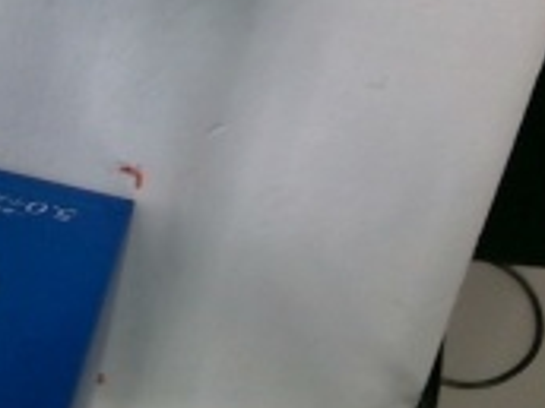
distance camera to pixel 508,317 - 110.0 cm
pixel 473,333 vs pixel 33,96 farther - pixel 473,333
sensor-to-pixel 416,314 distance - 30.5 cm
